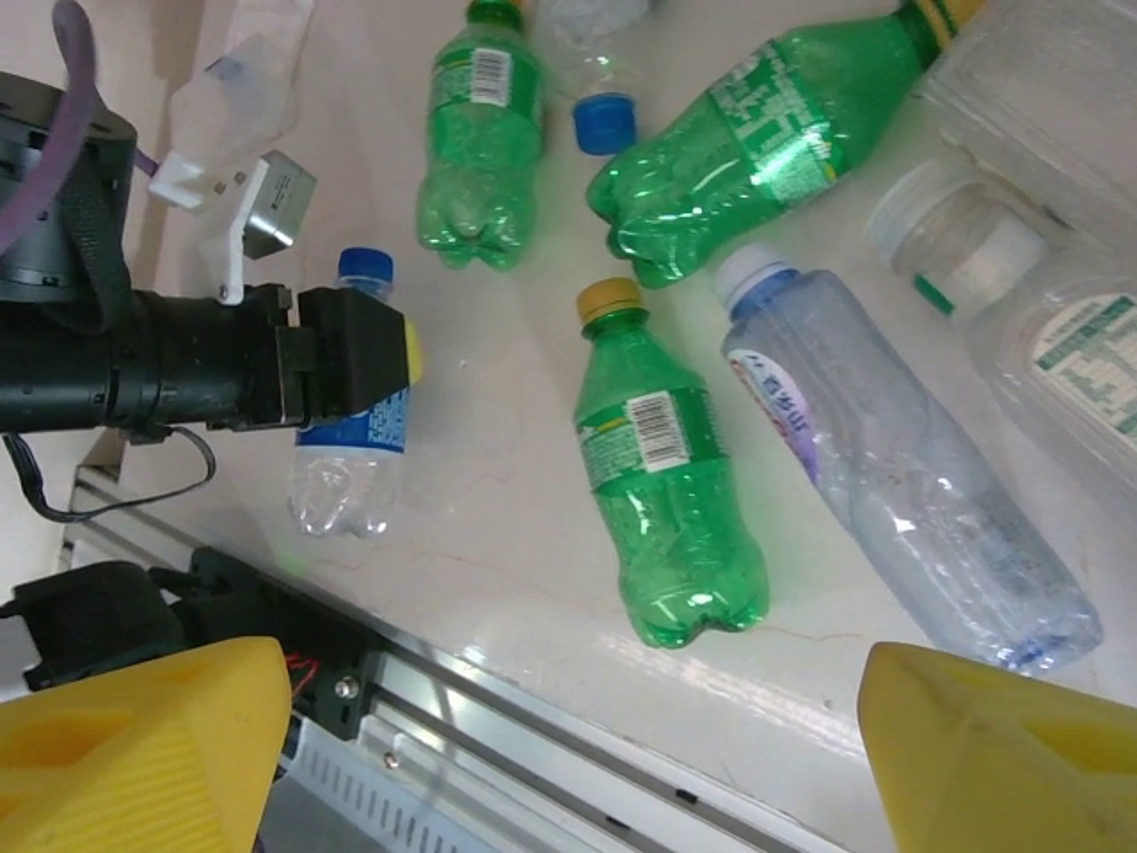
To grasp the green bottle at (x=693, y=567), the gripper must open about 5 centimeters.
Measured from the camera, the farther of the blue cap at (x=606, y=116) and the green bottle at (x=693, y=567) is the blue cap.
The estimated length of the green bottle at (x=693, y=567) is 15 centimeters.
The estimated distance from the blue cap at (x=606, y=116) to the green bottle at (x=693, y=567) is 21 centimeters.
